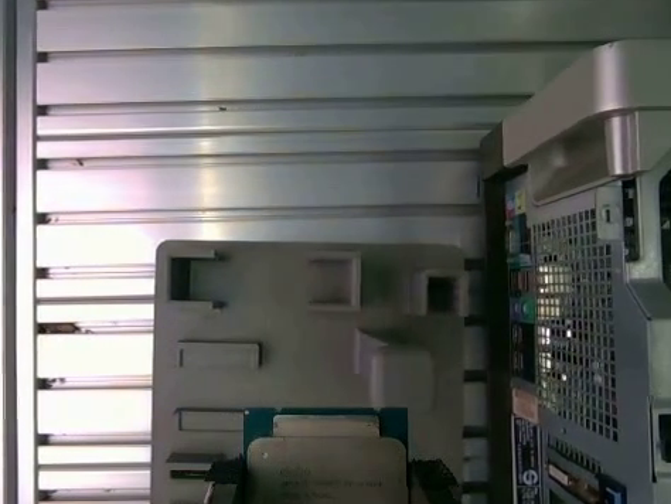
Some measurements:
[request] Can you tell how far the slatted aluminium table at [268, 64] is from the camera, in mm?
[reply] Close to 410 mm.
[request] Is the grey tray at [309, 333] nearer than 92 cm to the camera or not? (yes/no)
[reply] yes
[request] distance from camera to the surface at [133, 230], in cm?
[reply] Roughly 39.4 cm from the viewpoint.
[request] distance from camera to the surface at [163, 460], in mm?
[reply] 378 mm.
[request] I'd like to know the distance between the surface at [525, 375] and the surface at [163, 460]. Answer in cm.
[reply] The distance is about 25.0 cm.
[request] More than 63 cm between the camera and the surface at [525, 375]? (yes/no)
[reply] no
